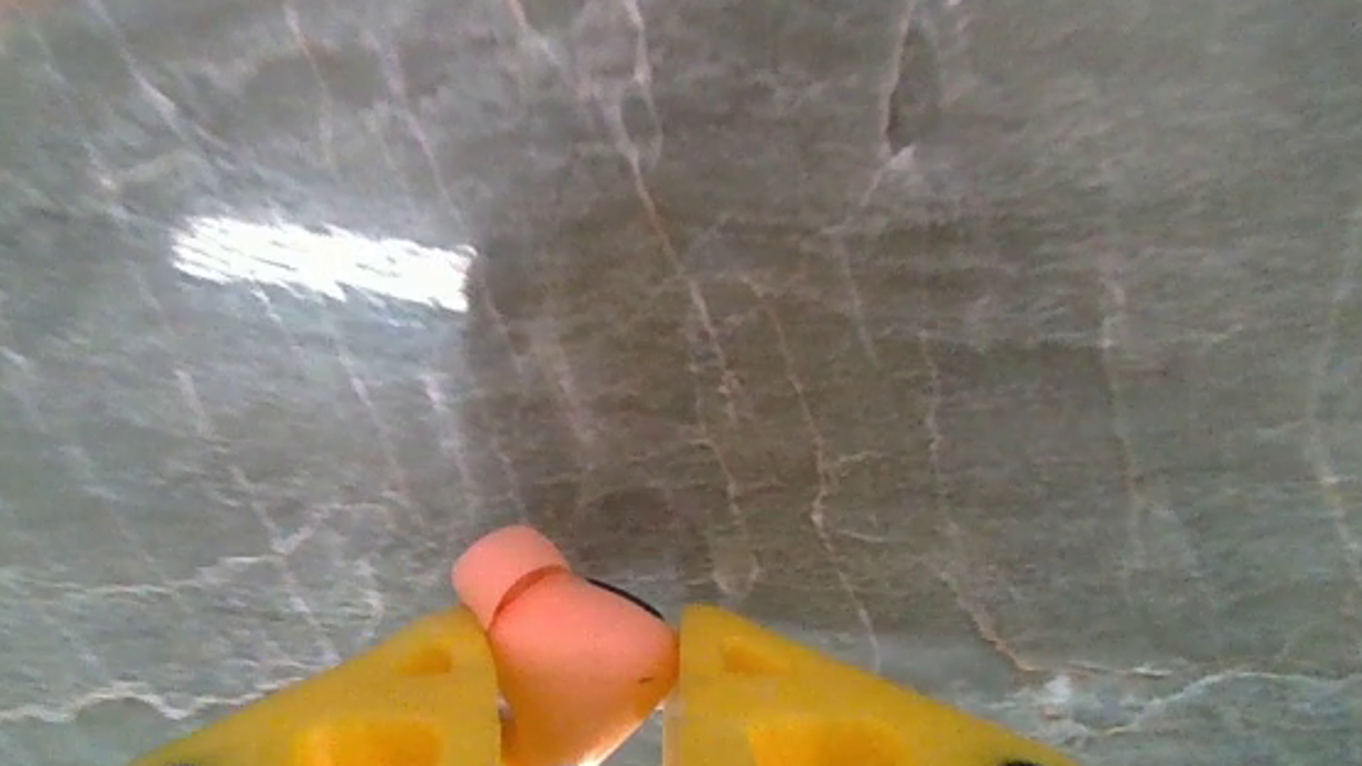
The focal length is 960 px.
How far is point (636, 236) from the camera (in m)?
0.084
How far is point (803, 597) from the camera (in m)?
0.098
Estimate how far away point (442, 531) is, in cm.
10.2
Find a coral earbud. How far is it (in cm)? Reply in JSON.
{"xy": [548, 639], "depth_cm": 8.6}
